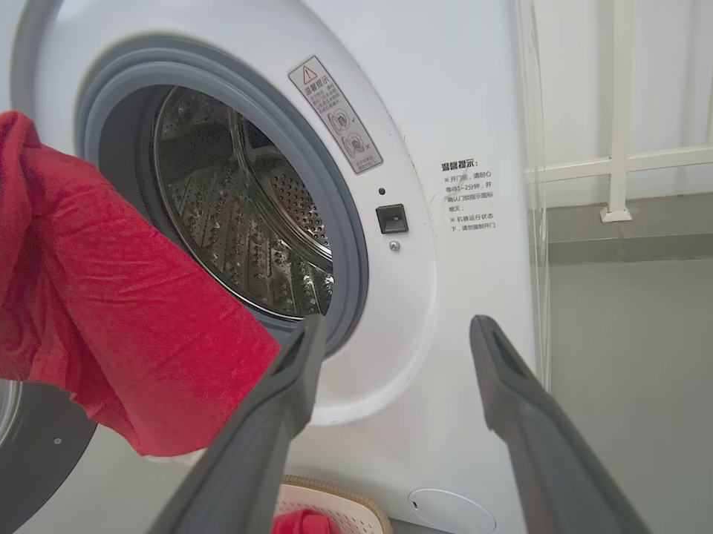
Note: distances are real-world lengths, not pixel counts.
line length the spot at pixel (x=379, y=305) to the spot at pixel (x=171, y=377)	16.0 cm.
washing machine door visible	Yes.
estimated depth of the spot at pixel (x=458, y=98)	19.0 cm.
